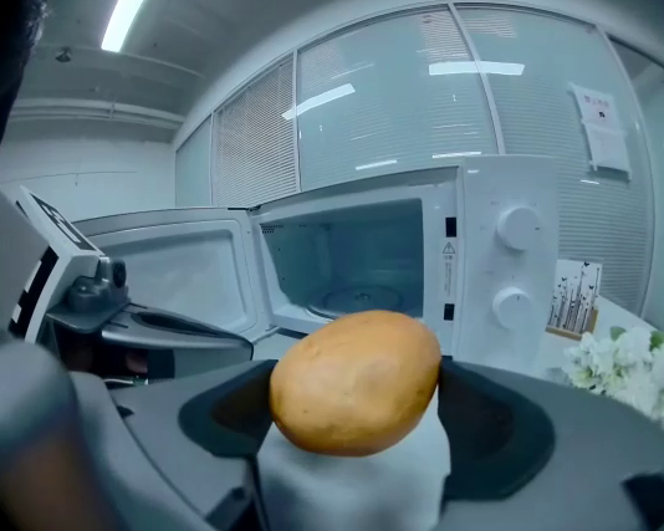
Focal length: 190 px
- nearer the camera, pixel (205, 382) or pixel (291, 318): Pixel (205, 382).
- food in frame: Yes.
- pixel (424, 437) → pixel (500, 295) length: 15.3cm.
